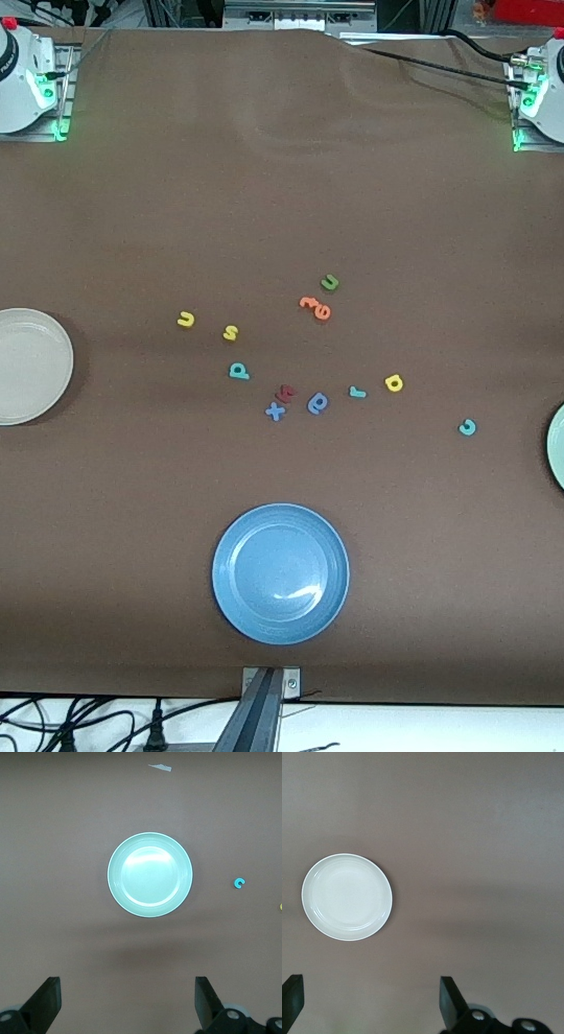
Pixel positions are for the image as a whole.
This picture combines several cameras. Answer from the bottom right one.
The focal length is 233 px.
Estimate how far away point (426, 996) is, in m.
0.602
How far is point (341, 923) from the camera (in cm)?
54.5
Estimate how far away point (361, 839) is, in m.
0.496
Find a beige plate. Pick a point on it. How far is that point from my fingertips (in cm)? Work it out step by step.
Where the fingertips would meet: pixel (373, 981), depth ≈ 16.4 cm
Beige plate: pixel (347, 896), depth ≈ 52.7 cm
Forward = object depth - fingertip depth = 52.7 - 16.4 = 36.3 cm
Right of the fingertips ≈ -8.4 cm
Down from the fingertips ≈ -6.0 cm
Distance = sqrt(forward^2 + right^2 + down^2) = sqrt(36.3^2 + (-8.4)^2 + (-6.0)^2) = 37.7 cm
